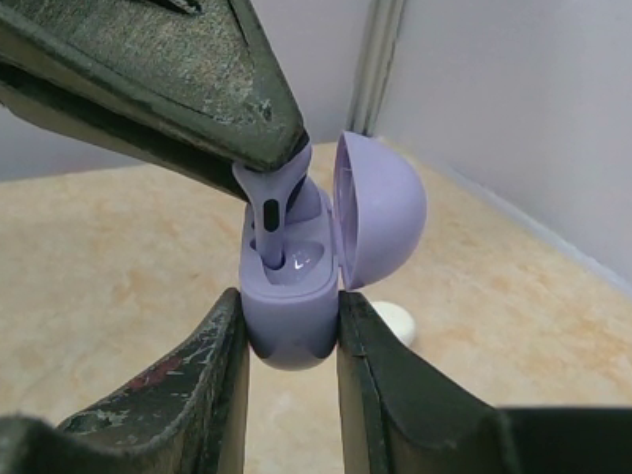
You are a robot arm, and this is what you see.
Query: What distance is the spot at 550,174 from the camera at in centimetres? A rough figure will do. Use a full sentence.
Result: From where the picture was taken, the spot at 550,174 is about 70 centimetres away.
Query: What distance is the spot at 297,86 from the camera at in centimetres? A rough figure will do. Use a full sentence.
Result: From where the picture was taken, the spot at 297,86 is about 84 centimetres away.
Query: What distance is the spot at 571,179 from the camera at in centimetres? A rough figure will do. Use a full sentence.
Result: From where the picture was taken, the spot at 571,179 is about 68 centimetres away.
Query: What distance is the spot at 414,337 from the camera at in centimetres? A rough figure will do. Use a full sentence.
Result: From where the picture was taken, the spot at 414,337 is about 52 centimetres away.
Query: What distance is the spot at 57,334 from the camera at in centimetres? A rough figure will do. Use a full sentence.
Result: From where the picture was taken, the spot at 57,334 is about 45 centimetres away.
